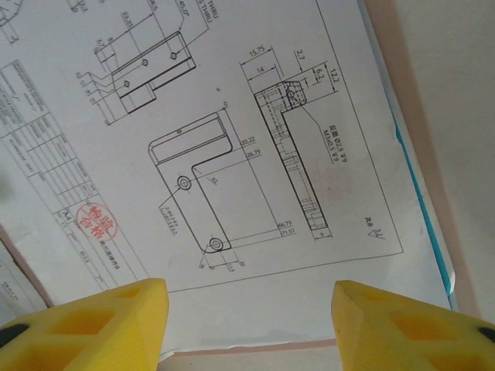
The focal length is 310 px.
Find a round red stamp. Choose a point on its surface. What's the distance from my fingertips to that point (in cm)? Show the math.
Where the fingertips would meet: pixel (250, 294), depth: about 9.4 cm
Round red stamp: pixel (95, 219), depth: about 18.0 cm
Ahead = object depth - fingertip depth = 18.0 - 9.4 = 8.6 cm
Right of the fingertips: about -9.1 cm
Down from the fingertips: about -1.3 cm
Straight-line distance = sqrt(ahead^2 + right^2 + down^2) = sqrt(8.6^2 + (-9.1)^2 + (-1.3)^2) = 12.6 cm
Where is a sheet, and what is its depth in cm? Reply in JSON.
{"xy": [202, 144], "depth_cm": 13.7}
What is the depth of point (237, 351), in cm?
18.8
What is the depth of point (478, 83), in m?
0.10
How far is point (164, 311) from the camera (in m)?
0.09
